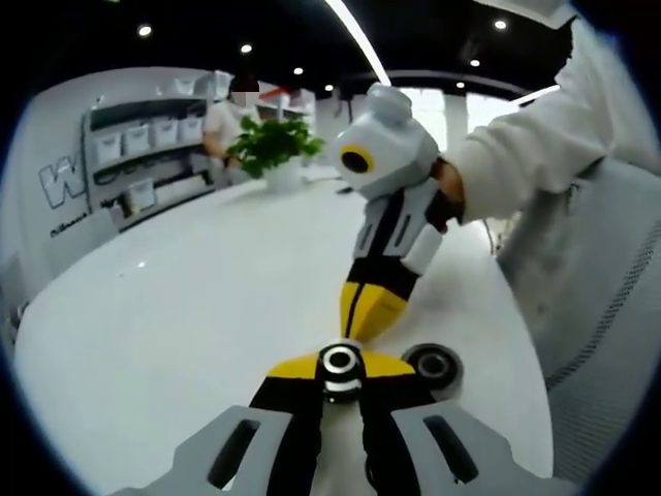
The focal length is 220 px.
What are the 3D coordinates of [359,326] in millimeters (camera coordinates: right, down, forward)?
(17, 49, 144)

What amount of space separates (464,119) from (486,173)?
17.900 feet

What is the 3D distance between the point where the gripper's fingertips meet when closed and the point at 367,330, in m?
0.04

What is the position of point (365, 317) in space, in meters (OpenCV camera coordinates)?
(0.020, 0.043, 0.143)

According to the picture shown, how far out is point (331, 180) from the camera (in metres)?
0.94

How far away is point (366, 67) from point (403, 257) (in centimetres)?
508.2

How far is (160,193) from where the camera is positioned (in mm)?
1670

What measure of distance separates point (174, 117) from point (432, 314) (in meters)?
2.99

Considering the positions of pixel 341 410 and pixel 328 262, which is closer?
pixel 341 410

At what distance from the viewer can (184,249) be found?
35.2 centimetres

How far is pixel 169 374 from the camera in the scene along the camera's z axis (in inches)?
4.66

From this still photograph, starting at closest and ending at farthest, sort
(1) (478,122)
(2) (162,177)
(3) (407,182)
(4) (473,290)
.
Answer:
(3) (407,182) < (4) (473,290) < (2) (162,177) < (1) (478,122)

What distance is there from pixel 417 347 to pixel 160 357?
21.1 centimetres

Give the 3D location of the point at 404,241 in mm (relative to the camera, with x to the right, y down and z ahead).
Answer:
(48, -9, 148)

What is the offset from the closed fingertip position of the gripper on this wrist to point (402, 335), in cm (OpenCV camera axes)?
(4.9, 0.5, 4.3)

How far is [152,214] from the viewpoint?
167.0cm

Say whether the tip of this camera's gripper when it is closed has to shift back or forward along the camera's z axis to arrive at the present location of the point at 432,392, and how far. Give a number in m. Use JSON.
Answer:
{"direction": "back", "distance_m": 0.021}

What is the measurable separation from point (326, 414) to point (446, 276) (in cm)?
19.0

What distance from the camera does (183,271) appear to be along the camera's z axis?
0.899 feet

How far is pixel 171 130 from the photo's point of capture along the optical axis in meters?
1.41

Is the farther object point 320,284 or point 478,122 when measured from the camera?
point 478,122

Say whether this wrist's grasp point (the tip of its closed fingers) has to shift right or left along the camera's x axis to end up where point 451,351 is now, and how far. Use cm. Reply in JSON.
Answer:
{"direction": "right", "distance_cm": 7.0}

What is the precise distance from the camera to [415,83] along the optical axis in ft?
12.25

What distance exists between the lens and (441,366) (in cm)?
10.7

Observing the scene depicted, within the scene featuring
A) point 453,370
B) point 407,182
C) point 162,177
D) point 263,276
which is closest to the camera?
point 453,370

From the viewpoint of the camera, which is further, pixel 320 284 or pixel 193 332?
pixel 320 284

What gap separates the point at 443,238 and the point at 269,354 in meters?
0.30
